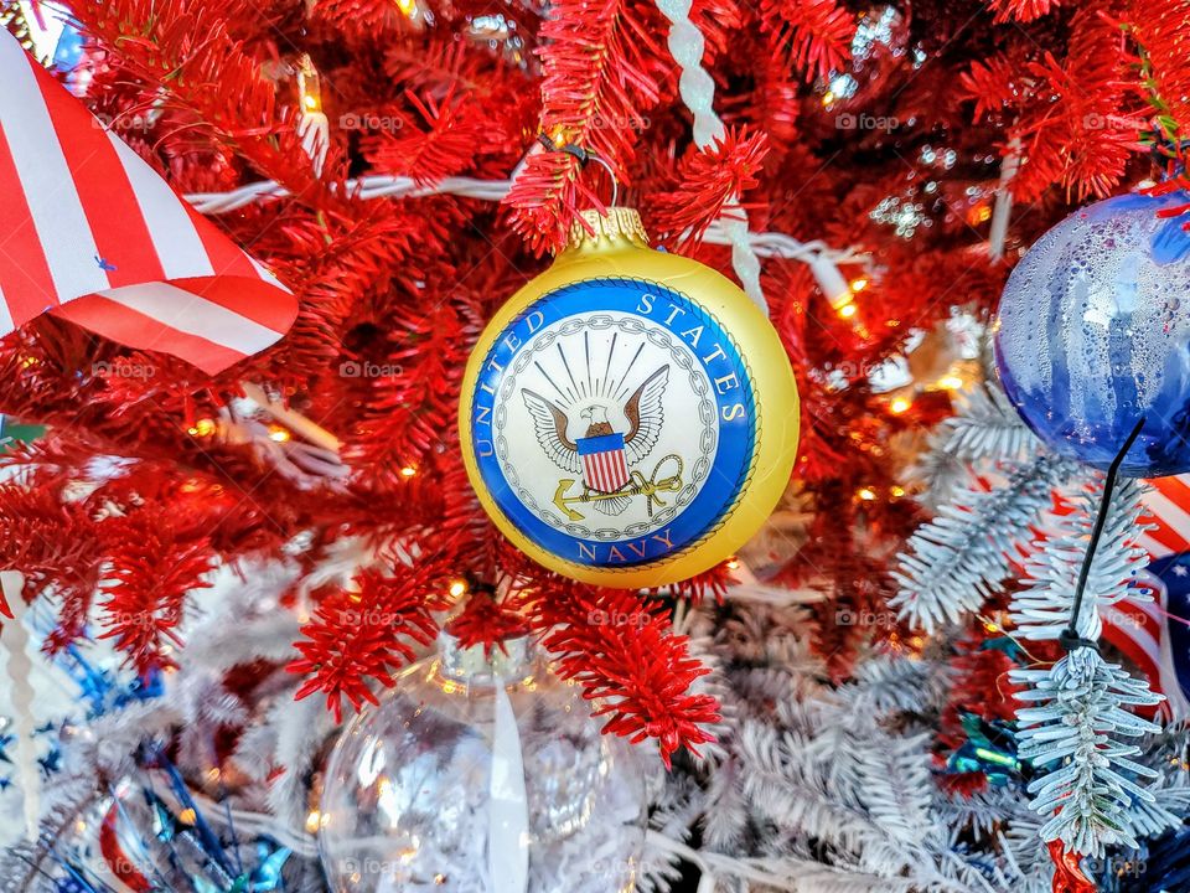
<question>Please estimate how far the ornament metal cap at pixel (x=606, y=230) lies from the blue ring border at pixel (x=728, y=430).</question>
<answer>about 0.060 m</answer>
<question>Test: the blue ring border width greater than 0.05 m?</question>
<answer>yes</answer>
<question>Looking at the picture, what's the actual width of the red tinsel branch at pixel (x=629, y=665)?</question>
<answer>about 0.029 m</answer>
